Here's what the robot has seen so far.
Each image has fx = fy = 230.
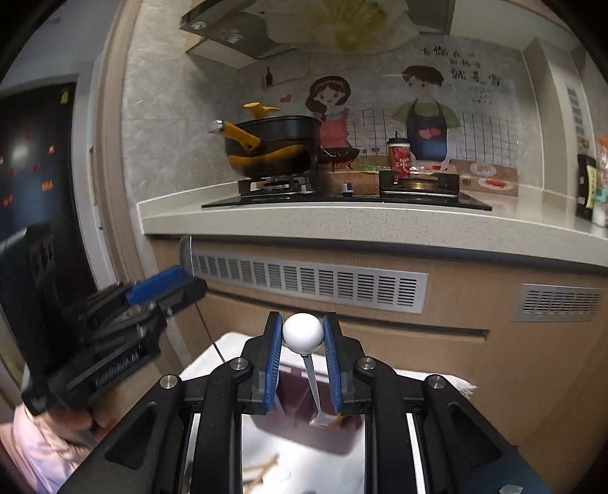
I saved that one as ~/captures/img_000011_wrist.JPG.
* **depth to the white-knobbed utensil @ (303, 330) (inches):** 4.3
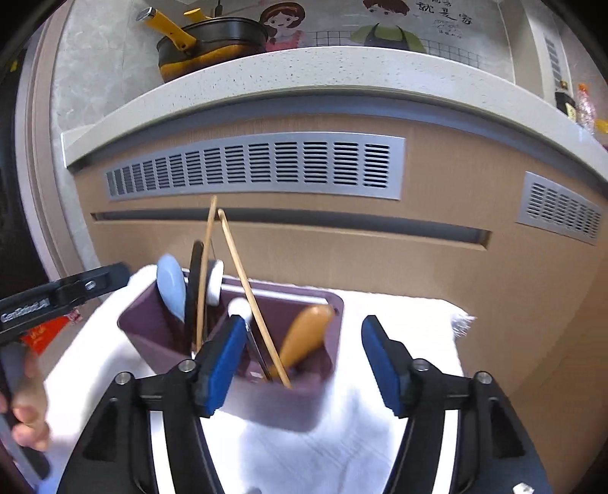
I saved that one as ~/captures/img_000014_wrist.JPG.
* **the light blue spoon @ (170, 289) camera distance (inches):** 7.7
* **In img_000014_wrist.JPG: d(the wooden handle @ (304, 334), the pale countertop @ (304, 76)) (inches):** 10.3
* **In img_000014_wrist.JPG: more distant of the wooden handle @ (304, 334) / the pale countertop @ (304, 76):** pale countertop
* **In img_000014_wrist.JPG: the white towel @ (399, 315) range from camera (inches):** 11.9
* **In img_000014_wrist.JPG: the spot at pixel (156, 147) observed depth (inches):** 12.1
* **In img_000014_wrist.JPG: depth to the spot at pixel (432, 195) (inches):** 10.2
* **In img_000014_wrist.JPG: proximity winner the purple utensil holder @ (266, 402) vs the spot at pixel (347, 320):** purple utensil holder @ (266, 402)
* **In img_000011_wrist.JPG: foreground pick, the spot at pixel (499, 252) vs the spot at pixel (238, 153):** spot at pixel (499, 252)
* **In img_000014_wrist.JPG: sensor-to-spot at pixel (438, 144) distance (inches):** 8.8
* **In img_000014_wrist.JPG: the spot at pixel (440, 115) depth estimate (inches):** 8.1
